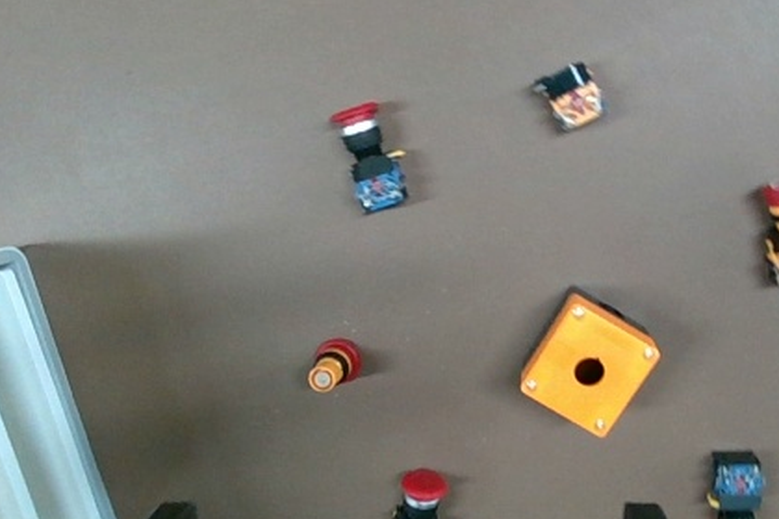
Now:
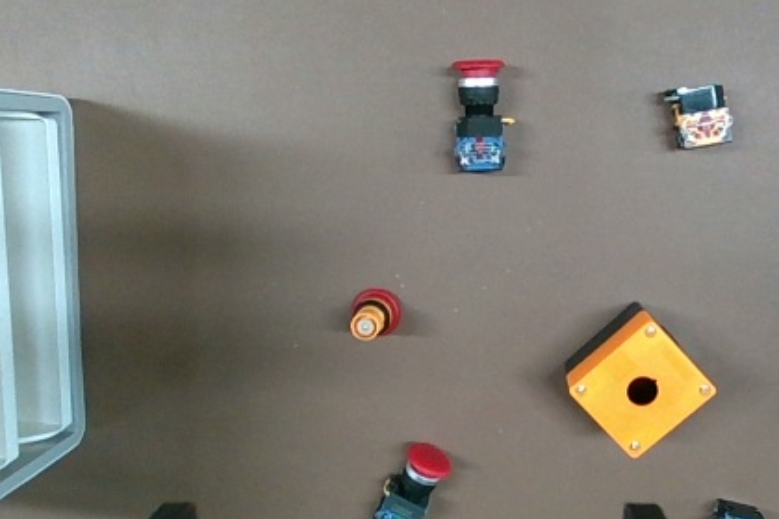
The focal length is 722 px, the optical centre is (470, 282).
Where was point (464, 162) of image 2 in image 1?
[367, 204]
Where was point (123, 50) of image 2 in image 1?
[51, 191]
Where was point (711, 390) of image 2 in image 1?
[655, 354]
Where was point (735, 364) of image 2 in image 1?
[686, 317]
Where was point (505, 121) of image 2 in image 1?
[394, 155]
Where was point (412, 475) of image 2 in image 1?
[412, 503]
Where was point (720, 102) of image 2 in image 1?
[586, 78]
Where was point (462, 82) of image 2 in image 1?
[344, 132]
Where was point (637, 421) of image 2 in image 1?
[594, 401]
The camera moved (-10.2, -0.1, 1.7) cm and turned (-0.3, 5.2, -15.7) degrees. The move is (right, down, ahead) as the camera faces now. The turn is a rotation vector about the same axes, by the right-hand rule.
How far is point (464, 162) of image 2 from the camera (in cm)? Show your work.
Same point in image 1: (367, 204)
Lens distortion: small
Without the rotation = (367, 204) rotated by (0.3, -5.2, 15.7) degrees = (326, 165)
Shift in x = 326 − 464 = -138 px
Pixels from centre = 326 − 470 = -144 px
Depth = (focal length × move right − pixels from centre × move ahead) ÷ shift = (722 × (-10.2) − (-144) × 1.7) ÷ (-138) = (-7364.4 − (-244.8)) ÷ (-138) = -7119.6 ÷ (-138) = 51.6 cm
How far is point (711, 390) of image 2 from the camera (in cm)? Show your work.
Same point in image 1: (655, 354)
Lens distortion: small
Without the rotation = (655, 354) rotated by (0.3, -5.2, 15.7) degrees = (562, 387)
Shift in x = 562 − 711 = -149 px
Pixels from centre = 562 − 470 = 92 px
Depth = (focal length × move right − pixels from centre × move ahead) ÷ shift = (722 × (-10.2) − 92 × 1.7) ÷ (-149) = (-7364.4 − 156.4) ÷ (-149) = -7520.8 ÷ (-149) = 50.5 cm
